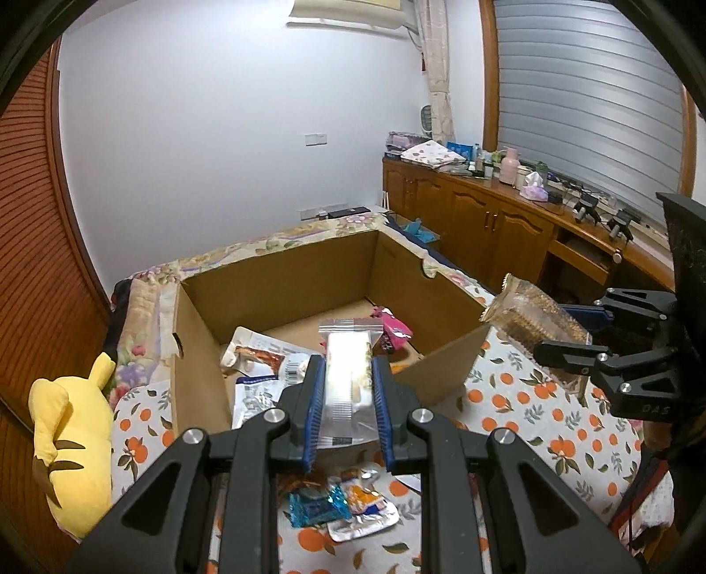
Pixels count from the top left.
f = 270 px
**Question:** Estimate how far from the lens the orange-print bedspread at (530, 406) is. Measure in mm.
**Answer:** roughly 276 millimetres

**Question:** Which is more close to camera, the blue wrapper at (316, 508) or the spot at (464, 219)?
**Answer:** the blue wrapper at (316, 508)

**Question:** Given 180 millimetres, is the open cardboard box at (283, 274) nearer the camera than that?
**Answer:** no

